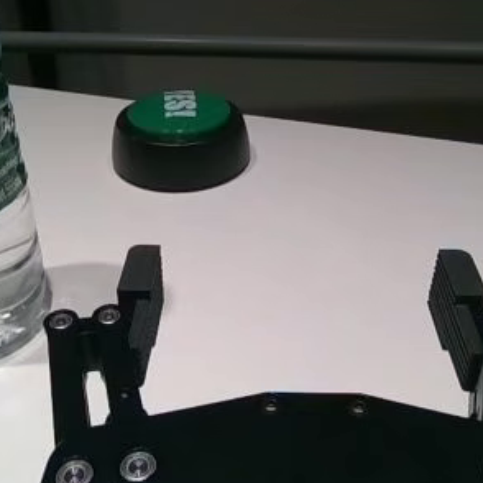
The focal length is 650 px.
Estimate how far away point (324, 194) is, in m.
0.377
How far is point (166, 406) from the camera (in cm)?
24.6
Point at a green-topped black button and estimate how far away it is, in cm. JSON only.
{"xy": [176, 138], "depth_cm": 36.7}
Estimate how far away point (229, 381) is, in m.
0.257
